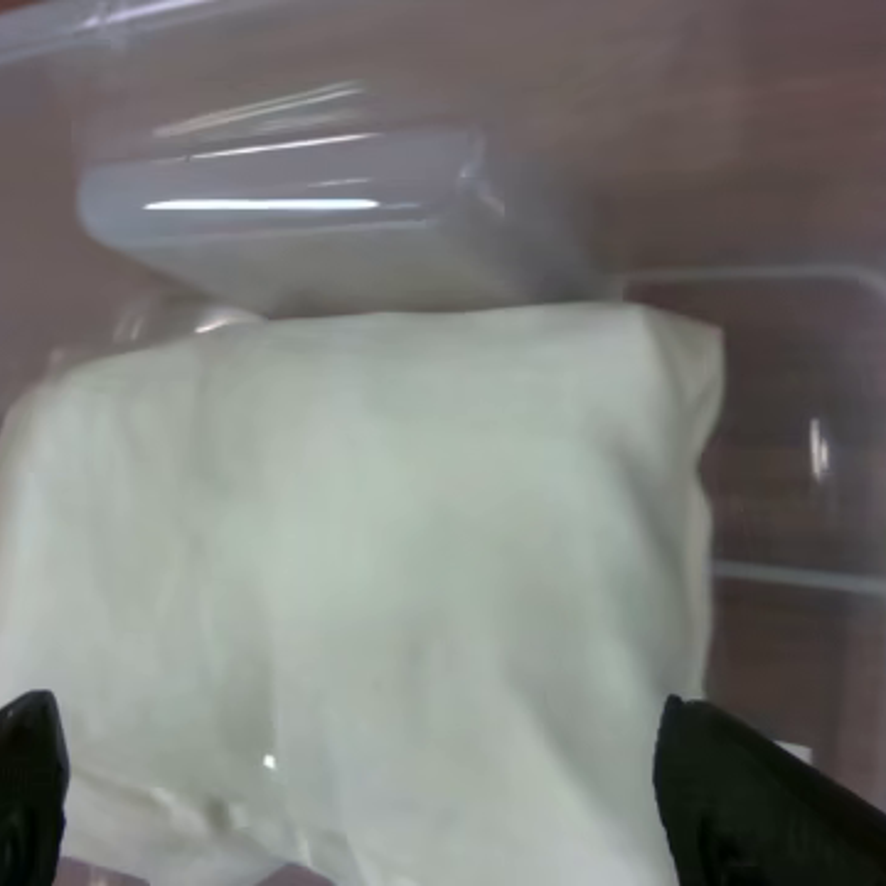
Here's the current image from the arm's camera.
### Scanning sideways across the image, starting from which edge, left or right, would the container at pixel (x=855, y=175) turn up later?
left

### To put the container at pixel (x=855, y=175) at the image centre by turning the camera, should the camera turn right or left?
right

